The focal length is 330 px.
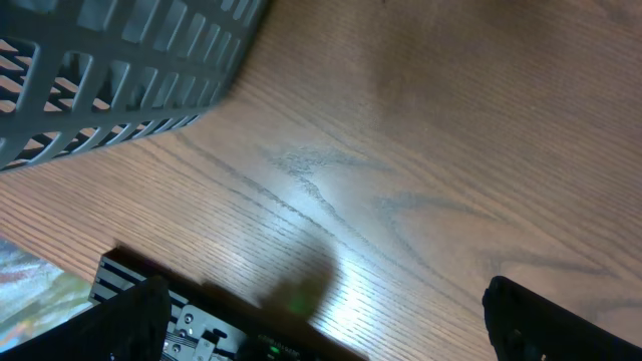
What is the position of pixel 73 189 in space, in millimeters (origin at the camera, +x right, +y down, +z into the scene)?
(-270, 9, 349)

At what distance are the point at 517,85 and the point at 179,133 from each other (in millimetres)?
315

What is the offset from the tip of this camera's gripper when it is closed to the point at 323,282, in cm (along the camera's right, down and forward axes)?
(0.2, 6.9, 23.6)

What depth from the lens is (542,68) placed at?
27.3 centimetres

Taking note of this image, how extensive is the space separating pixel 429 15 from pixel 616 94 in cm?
16.9

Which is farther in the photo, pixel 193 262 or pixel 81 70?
pixel 193 262

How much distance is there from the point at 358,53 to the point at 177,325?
0.316m

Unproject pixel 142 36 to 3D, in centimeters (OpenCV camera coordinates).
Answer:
(-8.6, -6.9, 15.4)

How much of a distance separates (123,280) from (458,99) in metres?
0.376

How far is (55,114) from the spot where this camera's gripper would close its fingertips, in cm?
13.4

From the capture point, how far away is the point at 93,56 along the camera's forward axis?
0.134 m

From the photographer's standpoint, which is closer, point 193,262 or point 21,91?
point 21,91

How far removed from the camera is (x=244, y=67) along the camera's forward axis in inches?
11.99

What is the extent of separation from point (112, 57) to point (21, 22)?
4.3 cm

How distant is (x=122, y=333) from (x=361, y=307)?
0.929 ft

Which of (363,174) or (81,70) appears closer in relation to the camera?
(81,70)

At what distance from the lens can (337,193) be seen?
0.314 metres

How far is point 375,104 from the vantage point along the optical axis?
295mm

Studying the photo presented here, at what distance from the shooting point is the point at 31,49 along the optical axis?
0.407 feet

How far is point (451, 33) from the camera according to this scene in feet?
0.909

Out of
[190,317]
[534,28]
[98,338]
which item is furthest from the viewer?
[190,317]

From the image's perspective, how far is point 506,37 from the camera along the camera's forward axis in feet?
0.893

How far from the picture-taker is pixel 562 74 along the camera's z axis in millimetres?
272

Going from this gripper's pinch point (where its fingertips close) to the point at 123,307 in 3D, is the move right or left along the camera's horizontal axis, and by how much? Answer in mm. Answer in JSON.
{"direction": "left", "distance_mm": 47}

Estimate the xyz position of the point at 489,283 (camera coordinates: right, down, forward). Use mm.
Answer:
(159, 98, 310)

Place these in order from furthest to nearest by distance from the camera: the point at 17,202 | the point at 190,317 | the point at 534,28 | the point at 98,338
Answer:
the point at 17,202
the point at 190,317
the point at 534,28
the point at 98,338

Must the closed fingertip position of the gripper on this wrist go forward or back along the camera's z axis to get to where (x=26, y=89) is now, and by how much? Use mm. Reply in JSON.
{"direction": "forward", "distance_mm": 22}
